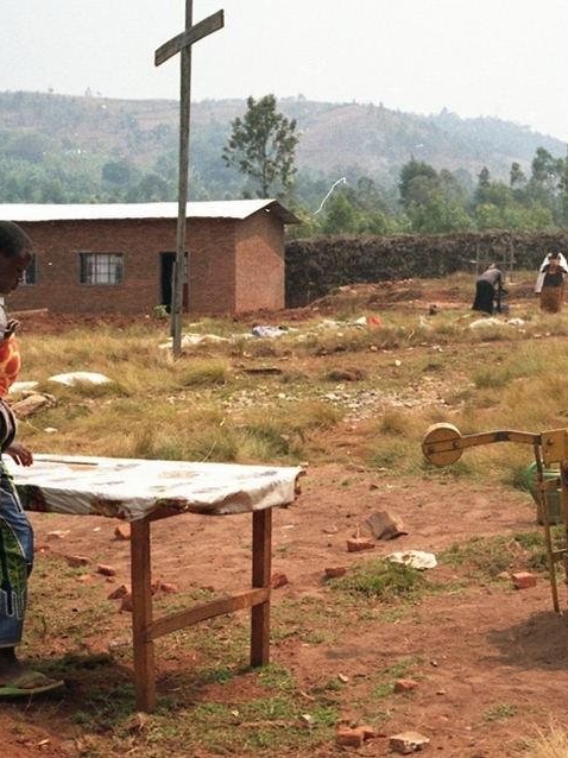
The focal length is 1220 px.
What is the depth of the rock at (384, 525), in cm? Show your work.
Edges: (362, 525), (404, 525)
Real size ≈ 24.8 cm
Size in the image = 404 - 362 = 42 px
Depth = focal length * real size / size in the image = 1220 * 24.8 / 42 = 720.4 cm
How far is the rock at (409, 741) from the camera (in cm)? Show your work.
Edges: (388, 746), (429, 739)
Real size ≈ 13.6 cm
Size in the image = sqrt((429 - 388)^2 + (746 - 739)^2) = 42 px
Depth = focal length * real size / size in the image = 1220 * 13.6 / 42 = 395.0 cm
